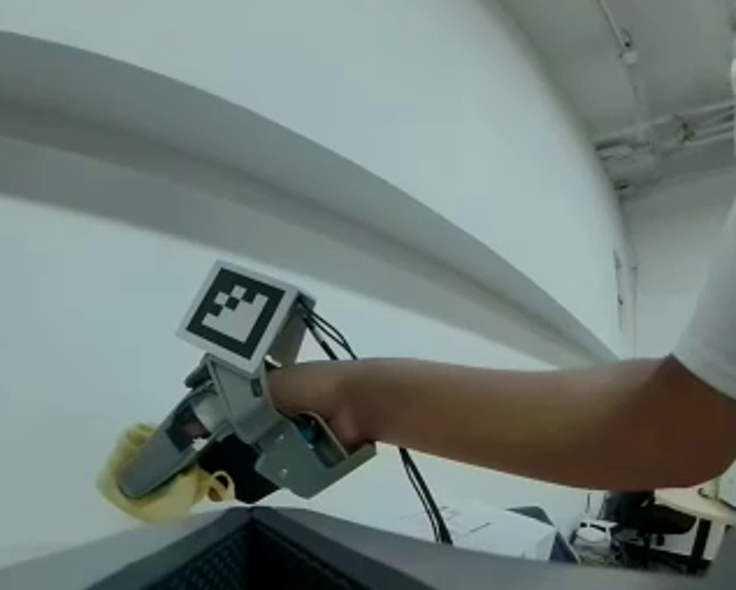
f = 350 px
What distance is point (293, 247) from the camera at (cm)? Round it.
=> Depth: 66 cm.
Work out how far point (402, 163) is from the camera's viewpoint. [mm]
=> Estimated at 710 mm.
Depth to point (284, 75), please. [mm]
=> 536 mm from the camera.
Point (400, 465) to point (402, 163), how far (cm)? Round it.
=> Around 66 cm, point to point.
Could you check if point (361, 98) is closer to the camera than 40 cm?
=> No.
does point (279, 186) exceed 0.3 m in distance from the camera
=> Yes.
